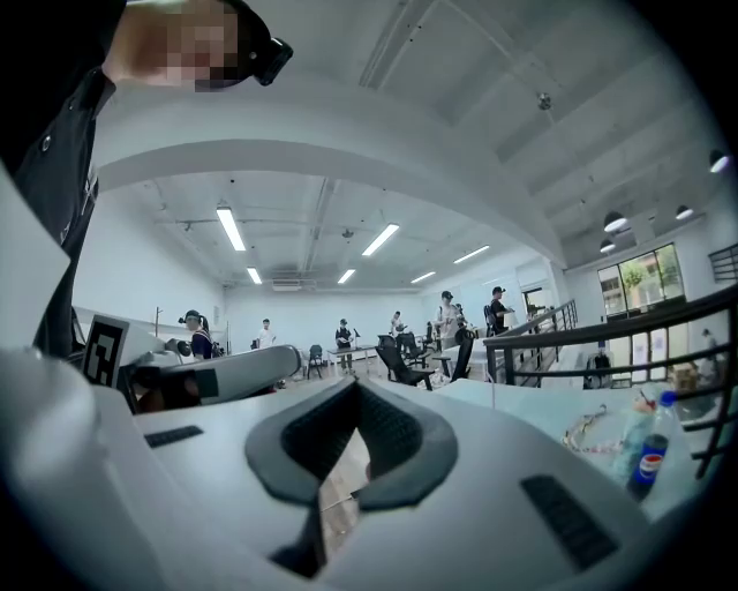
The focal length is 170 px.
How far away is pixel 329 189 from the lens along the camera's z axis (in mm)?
2626

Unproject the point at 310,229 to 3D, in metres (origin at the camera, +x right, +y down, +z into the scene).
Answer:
(-1.153, -1.431, 3.565)

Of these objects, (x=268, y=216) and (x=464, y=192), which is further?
(x=268, y=216)

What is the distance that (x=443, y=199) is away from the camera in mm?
1282

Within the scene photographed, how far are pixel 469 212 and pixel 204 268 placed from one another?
600.6 cm

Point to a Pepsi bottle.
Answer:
[650,444]

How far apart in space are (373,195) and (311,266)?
321.7cm

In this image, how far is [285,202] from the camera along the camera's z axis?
266.9cm

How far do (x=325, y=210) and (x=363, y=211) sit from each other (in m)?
0.88

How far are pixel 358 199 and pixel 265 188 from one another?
5.507 feet

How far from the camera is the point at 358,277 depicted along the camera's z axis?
20.960 ft

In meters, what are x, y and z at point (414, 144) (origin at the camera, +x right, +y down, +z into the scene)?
(0.406, -1.196, 1.102)

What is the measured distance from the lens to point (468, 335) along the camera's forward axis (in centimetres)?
162.3

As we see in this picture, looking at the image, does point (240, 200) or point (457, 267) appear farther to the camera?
point (457, 267)

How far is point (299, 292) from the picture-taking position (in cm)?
589.8

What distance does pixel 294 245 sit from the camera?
162.68 inches

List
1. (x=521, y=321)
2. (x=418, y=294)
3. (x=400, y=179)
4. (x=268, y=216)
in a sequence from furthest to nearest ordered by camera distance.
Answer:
1. (x=418, y=294)
2. (x=521, y=321)
3. (x=268, y=216)
4. (x=400, y=179)

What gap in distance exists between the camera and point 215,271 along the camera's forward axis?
14.022ft
